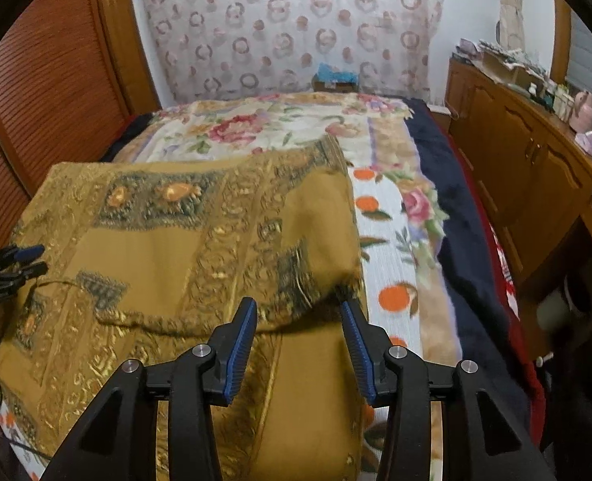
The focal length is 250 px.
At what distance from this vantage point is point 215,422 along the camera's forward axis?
0.111m

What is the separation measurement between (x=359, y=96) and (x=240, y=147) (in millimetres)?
671

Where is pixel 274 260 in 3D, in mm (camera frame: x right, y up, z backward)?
(-15, -14, -172)

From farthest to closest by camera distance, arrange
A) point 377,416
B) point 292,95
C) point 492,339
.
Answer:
point 292,95
point 492,339
point 377,416

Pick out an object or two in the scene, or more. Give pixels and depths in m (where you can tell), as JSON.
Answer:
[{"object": "slatted wardrobe", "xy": [52, 75]}, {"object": "floral bedspread", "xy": [265, 123], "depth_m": 0.957}, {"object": "orange-print sheet", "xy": [390, 255], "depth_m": 0.179}, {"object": "wooden cabinet", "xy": [525, 167]}]

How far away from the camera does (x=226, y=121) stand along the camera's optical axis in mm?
1028

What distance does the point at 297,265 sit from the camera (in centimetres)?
15.6

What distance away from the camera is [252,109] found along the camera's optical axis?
1072 mm

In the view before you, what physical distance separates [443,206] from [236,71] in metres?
1.837

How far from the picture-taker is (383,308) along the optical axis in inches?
6.11

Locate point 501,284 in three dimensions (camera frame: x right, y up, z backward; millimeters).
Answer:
(462, -98, -408)

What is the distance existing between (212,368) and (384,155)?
0.794 meters

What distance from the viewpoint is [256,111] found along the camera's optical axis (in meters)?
1.051

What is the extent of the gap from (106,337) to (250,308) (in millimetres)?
150

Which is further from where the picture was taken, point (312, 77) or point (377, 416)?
point (312, 77)

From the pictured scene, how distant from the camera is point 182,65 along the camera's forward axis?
5.029 feet

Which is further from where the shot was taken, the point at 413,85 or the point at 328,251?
the point at 413,85

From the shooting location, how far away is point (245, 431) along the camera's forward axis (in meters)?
0.108
